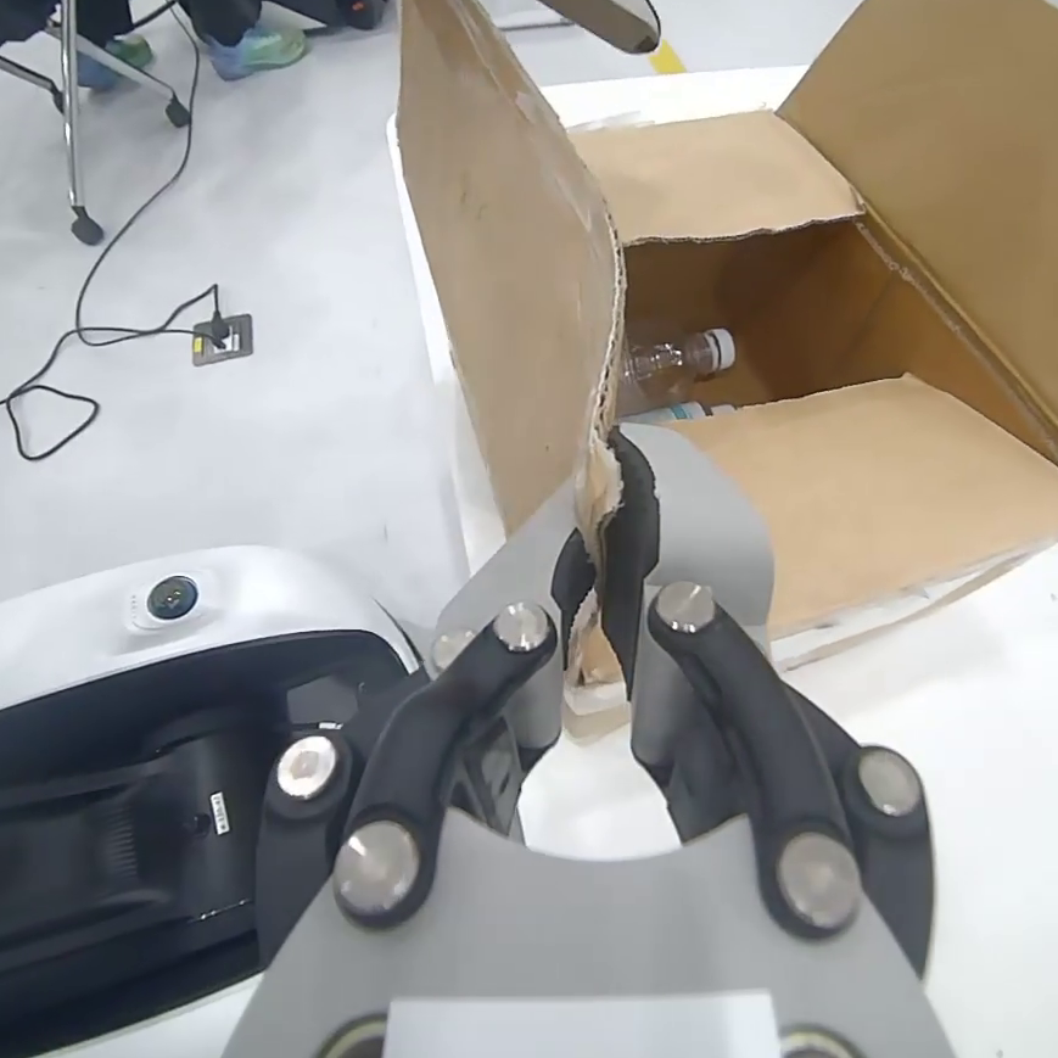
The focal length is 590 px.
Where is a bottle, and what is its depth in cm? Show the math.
Pixel: (662, 373)
Edges: (669, 340), (680, 401)
Span in pixels = sqrt((680 - 669)^2 + (401 - 340)^2) = 62 px
Actual span ≈ 4.7 cm
Distance = focal length * actual span / span in pixels = 590 * 4.7 / 62 = 44.7 cm
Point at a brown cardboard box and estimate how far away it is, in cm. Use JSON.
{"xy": [998, 279], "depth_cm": 26.5}
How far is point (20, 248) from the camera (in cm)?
130.1
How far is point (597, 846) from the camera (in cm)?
31.3
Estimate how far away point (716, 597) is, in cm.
9.4
